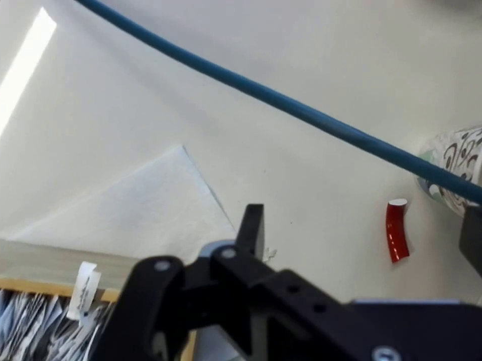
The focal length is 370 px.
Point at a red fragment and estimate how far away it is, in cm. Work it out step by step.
Position in the image: (396, 232)
Endpoints: (396, 199), (398, 262)
Apparent size = √((398 - 396)² + (262 - 199)²) = 63 px
Actual size ≈ 5.5 cm
Depth = focal length × actual size / apparent size = 370 × 5.5 / 63 = 32.3 cm
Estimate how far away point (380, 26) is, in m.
0.30
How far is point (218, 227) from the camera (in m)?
0.31
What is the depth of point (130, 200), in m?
0.29
